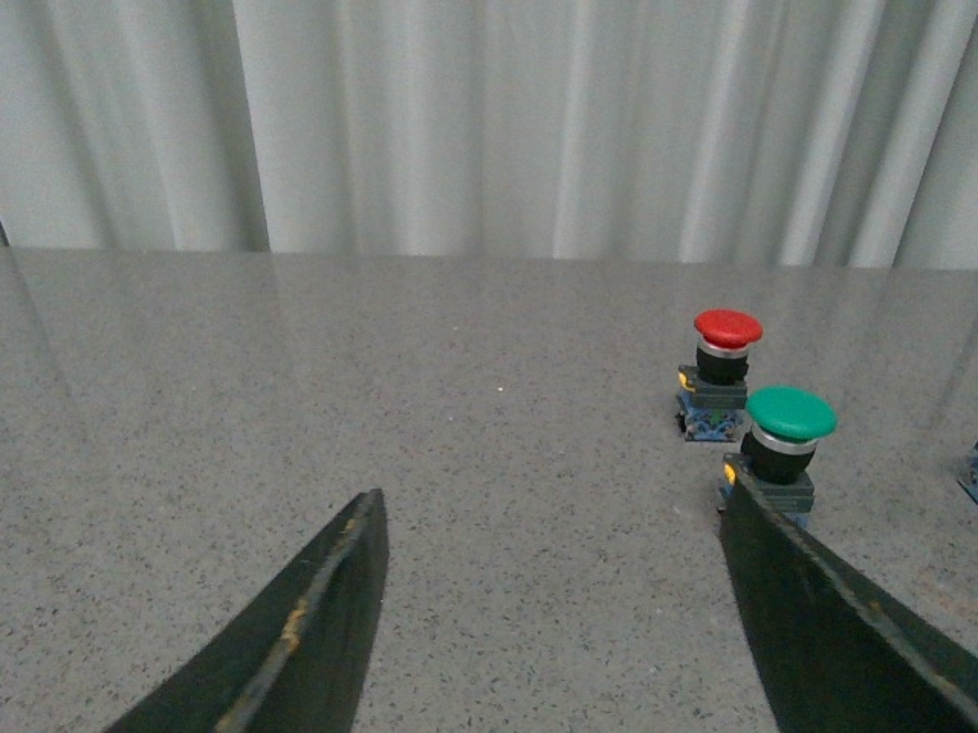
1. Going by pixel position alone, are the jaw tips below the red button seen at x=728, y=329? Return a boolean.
True.
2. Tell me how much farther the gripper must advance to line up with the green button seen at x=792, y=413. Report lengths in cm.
15 centimeters along the approach axis.
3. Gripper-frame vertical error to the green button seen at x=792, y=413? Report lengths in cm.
Move the gripper 8 centimeters down.
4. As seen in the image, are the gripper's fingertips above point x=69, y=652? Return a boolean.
True.
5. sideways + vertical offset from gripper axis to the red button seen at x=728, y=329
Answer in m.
Go 0.13 meters right and 0.08 meters down.
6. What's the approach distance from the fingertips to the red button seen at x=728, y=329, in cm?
I'd say 23 centimeters.
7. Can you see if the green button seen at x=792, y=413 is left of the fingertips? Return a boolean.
false
